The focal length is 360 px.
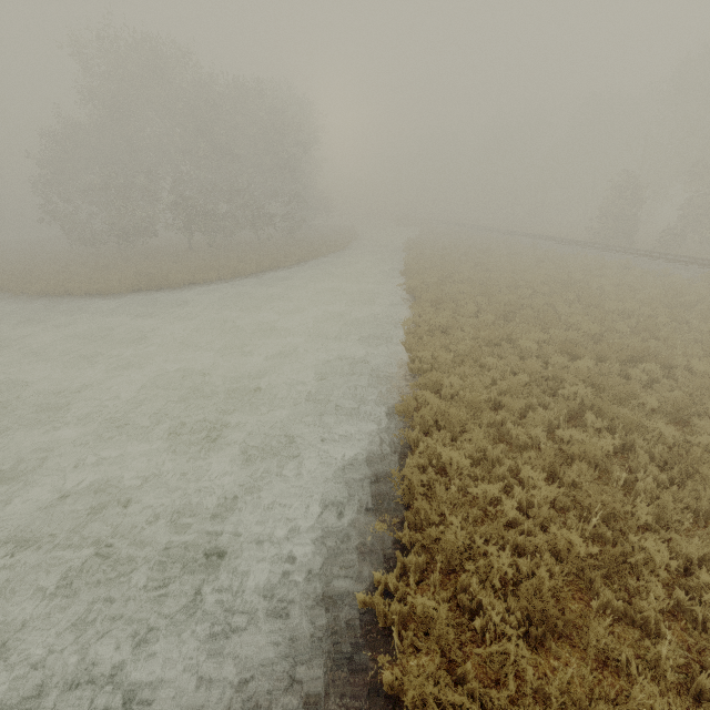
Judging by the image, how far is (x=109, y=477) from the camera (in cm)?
730

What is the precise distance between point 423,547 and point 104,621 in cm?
444

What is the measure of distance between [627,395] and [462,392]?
12.1ft

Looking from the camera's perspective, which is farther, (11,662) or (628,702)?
(11,662)

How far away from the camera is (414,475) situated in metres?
5.88

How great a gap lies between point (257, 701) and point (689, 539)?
5965 mm

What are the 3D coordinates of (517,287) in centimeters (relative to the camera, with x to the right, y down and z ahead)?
(795, -328, 1736)

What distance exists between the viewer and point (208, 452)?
7945 mm

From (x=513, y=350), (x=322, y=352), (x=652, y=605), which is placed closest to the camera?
(x=652, y=605)

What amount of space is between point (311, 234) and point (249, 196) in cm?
1376

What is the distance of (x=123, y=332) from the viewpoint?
15164 millimetres

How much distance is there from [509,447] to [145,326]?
15.4m

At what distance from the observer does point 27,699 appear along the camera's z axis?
4016 millimetres

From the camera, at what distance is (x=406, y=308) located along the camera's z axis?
16.5 meters

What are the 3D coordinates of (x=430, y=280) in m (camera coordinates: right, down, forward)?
(4.19, -4.13, 19.56)

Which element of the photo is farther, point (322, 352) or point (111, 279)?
point (111, 279)

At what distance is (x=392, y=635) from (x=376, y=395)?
578cm

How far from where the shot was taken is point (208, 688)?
13.1 ft

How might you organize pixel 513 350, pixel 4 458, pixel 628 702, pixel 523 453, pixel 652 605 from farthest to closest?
pixel 513 350, pixel 4 458, pixel 523 453, pixel 652 605, pixel 628 702

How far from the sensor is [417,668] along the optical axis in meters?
3.93

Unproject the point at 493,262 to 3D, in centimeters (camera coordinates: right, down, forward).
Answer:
(917, -615, 2358)

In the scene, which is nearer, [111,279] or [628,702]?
[628,702]

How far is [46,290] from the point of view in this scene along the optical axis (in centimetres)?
2117
